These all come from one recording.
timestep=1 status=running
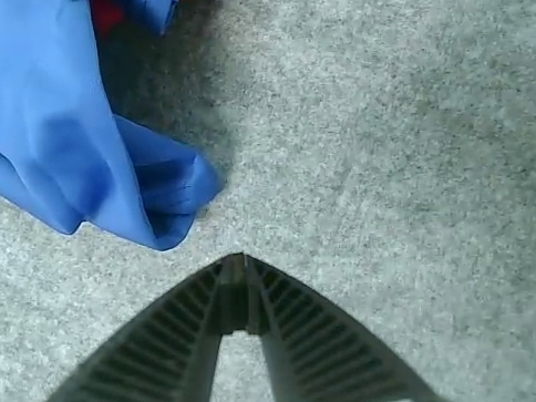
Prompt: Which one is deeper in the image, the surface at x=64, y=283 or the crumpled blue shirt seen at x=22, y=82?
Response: the surface at x=64, y=283

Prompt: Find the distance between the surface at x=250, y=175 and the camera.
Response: around 0.262 metres

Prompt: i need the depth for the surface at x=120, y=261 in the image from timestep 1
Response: around 0.275 metres

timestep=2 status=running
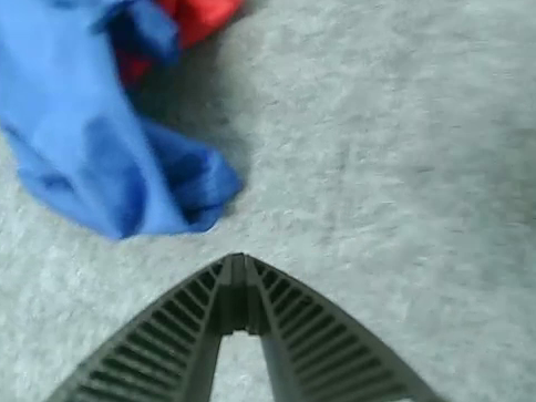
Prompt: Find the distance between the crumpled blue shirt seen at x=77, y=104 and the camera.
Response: around 0.256 metres

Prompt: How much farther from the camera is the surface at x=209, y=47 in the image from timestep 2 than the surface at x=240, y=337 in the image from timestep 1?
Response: 0.048 metres

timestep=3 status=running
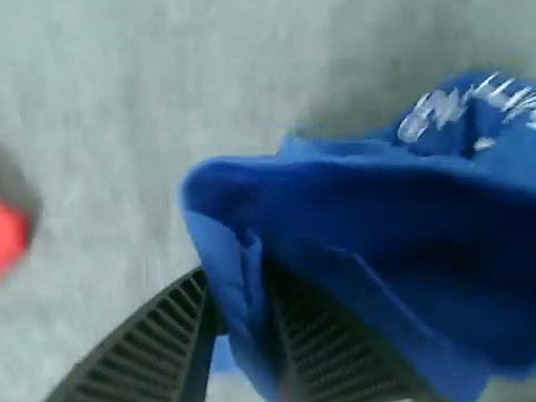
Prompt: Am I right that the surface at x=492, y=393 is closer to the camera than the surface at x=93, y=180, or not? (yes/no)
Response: yes

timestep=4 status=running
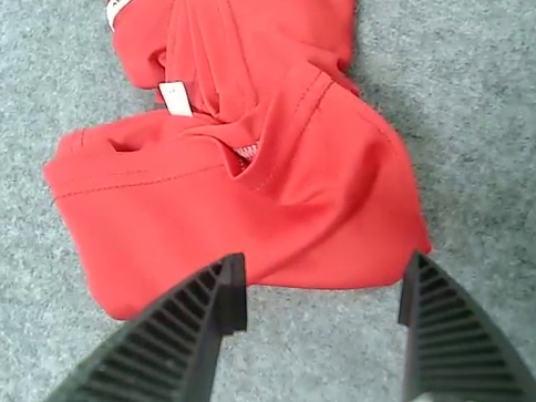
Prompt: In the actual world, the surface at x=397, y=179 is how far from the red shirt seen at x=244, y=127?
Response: around 0.065 metres

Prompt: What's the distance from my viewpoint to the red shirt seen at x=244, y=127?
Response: around 0.199 metres

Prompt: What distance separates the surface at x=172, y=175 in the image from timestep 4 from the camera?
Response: around 0.228 metres

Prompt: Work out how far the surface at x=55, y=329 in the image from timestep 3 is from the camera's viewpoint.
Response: around 0.315 metres

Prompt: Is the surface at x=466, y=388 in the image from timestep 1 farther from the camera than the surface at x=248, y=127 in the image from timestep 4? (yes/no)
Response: yes

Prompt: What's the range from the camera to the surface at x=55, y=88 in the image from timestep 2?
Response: around 0.288 metres

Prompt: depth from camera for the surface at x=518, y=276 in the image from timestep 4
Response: around 0.217 metres

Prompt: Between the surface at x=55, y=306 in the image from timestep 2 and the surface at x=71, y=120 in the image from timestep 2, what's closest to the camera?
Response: the surface at x=71, y=120 in the image from timestep 2

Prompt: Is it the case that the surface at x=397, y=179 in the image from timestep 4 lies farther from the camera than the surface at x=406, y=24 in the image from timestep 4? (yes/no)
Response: no

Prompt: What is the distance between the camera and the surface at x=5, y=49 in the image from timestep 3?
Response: around 0.338 metres

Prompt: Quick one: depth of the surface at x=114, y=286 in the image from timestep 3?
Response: around 0.311 metres

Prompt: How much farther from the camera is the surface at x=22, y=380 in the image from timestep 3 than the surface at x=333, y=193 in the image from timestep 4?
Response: 0.117 metres

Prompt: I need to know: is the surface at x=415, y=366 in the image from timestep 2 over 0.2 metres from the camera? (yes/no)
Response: yes

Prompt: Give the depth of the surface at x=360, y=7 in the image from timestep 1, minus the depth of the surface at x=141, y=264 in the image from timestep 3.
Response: -0.062 metres

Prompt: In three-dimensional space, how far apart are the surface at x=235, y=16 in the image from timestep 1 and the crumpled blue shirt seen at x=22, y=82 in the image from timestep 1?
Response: around 0.108 metres

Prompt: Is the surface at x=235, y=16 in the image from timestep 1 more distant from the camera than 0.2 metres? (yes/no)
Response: yes

